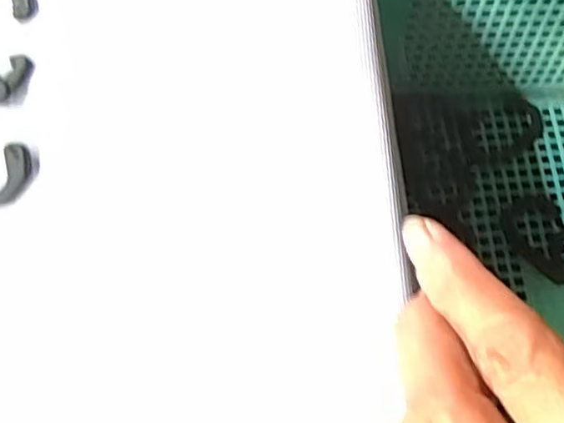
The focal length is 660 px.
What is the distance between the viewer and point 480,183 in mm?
365

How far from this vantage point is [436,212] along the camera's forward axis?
0.363 metres

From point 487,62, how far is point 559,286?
12.9 cm

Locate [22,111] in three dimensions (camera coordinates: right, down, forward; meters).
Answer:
(-0.087, -0.035, 0.234)

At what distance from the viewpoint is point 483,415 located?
0.134 metres

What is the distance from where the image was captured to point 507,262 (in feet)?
1.158

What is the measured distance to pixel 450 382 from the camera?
139 millimetres

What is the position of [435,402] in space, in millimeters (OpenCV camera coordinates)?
(31, 38, 137)

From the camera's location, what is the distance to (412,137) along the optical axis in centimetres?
37.1

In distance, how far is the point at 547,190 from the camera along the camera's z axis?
366 mm

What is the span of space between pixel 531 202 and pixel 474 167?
0.037m

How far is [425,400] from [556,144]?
11.06 inches

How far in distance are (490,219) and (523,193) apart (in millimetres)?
26

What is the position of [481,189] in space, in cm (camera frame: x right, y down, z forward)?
(11.3, -1.2, 36.4)

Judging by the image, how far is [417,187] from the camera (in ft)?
1.199

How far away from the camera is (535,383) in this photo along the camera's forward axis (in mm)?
130
